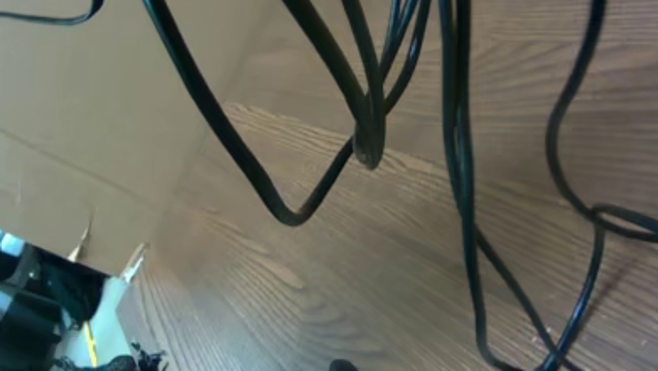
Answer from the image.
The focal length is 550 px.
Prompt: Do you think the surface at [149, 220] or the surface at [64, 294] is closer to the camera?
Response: The surface at [149, 220].

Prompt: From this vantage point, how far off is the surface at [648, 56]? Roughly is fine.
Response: 16 inches.

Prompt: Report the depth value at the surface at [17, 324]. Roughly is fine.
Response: 132 inches.

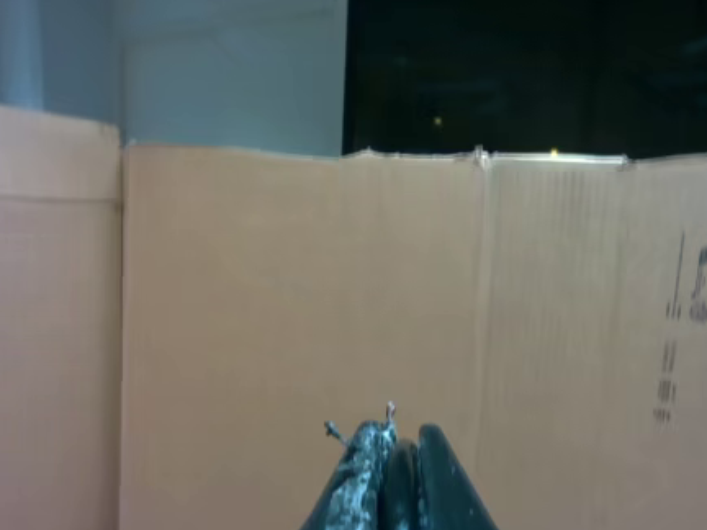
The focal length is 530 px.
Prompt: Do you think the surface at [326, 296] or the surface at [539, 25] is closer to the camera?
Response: The surface at [326, 296].

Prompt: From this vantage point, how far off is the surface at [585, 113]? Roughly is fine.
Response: 76 inches.

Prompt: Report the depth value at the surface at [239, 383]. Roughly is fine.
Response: 33 inches.

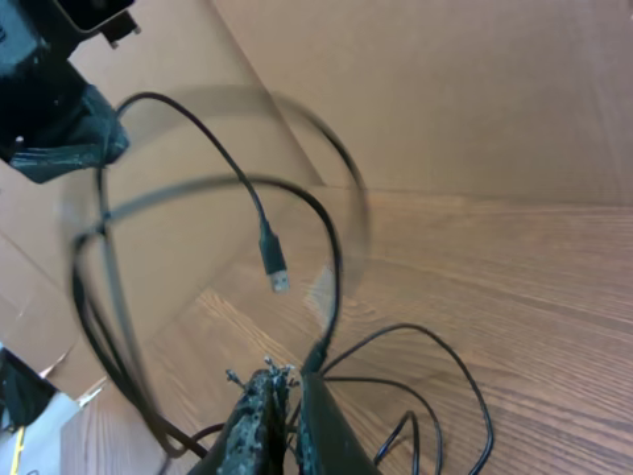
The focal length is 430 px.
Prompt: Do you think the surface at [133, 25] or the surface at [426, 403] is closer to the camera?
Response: The surface at [133, 25].

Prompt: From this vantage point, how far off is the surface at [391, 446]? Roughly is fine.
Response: 18 inches.

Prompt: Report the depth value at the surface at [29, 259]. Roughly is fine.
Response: 34 inches.

